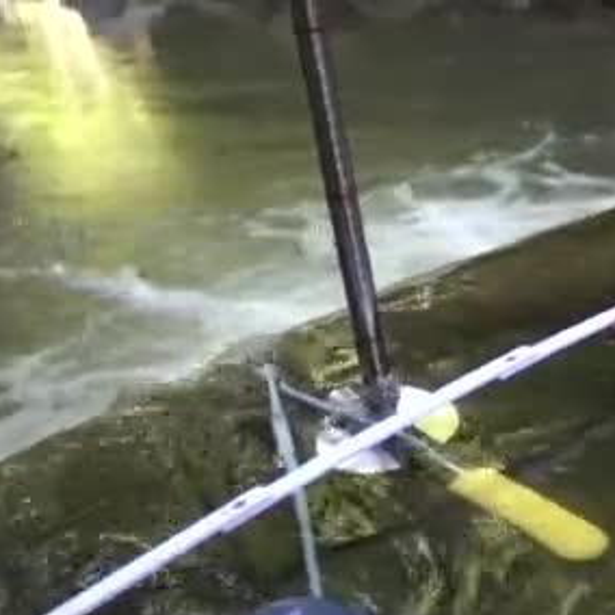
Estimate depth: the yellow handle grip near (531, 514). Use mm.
1466
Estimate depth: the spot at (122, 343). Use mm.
2024
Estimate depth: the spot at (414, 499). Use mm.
1497
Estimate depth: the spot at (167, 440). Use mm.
1597
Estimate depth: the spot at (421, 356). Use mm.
1755
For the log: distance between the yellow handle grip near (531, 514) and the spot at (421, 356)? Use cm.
31.9
